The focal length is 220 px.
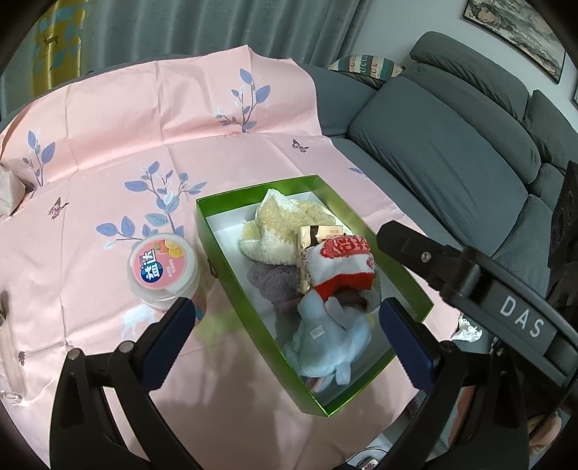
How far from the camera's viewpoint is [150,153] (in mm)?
393

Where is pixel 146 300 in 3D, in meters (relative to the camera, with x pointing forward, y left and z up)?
(0.137, 0.109, -0.049)

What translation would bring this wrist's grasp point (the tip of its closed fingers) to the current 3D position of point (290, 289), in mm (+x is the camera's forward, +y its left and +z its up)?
(106, -2, -23)

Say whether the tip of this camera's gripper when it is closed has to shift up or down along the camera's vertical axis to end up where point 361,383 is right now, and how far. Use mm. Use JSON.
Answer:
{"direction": "down", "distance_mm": 100}

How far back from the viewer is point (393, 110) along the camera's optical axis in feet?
2.040

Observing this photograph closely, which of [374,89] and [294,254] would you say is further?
[374,89]

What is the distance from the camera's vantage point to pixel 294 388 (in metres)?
0.166

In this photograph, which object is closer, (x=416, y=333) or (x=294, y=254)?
(x=416, y=333)

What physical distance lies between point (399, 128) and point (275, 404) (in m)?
0.781

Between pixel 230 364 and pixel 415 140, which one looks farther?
pixel 415 140

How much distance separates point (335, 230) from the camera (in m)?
0.237

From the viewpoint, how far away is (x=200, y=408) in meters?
0.163

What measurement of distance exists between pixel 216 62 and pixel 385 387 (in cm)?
74.2

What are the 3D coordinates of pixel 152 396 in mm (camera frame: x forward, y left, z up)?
(154, 144, -168)

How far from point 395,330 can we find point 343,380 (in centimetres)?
10.6

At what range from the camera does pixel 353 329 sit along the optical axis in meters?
0.194

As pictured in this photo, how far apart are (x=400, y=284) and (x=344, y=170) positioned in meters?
0.370

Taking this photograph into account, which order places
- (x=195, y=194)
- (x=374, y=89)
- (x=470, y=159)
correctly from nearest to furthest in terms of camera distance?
(x=195, y=194) → (x=470, y=159) → (x=374, y=89)

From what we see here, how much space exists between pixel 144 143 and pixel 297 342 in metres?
0.530

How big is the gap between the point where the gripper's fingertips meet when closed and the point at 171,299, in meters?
0.092

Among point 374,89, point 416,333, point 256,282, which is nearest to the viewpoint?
point 416,333

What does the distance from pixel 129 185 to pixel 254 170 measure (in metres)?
0.251

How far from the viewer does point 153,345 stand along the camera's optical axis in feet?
0.215

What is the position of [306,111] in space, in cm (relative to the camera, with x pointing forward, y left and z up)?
(60.7, -5.1, 38.3)

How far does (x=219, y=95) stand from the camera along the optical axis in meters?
0.450

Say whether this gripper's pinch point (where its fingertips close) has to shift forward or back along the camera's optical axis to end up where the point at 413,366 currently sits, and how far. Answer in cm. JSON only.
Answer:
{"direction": "back", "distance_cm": 6.5}

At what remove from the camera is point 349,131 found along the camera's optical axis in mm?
757
